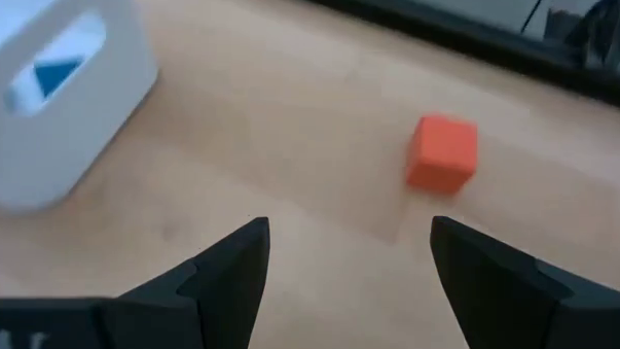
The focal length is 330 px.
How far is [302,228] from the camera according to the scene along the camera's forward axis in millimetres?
174

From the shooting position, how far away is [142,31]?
0.613 feet

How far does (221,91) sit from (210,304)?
17.5 cm

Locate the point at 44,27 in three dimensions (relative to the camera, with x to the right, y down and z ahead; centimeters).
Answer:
(-10.8, -6.0, 13.6)

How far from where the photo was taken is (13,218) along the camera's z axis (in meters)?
0.173

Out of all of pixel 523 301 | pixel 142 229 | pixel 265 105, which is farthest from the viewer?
pixel 265 105

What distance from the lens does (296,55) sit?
0.232m

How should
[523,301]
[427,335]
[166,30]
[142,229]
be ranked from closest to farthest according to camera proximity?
[523,301], [427,335], [142,229], [166,30]

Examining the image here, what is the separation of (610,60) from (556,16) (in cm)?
4.7

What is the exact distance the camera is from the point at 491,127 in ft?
0.679

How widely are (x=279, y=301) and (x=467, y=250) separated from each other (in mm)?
101

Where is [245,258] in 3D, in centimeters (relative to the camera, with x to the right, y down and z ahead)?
(-1.6, 2.0, 8.0)

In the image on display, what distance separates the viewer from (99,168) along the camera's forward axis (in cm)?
18.7

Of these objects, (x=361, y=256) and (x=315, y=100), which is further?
(x=315, y=100)

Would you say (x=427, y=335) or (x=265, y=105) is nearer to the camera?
(x=427, y=335)

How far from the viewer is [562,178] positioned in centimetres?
19.1

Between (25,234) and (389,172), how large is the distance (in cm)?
19.3

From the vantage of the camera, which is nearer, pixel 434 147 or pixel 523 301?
pixel 523 301

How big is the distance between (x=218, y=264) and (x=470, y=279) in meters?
0.061

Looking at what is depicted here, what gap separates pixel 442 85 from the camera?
221mm

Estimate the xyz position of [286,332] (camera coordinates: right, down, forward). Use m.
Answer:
(-0.011, 0.072, 0.151)

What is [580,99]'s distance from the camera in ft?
0.719
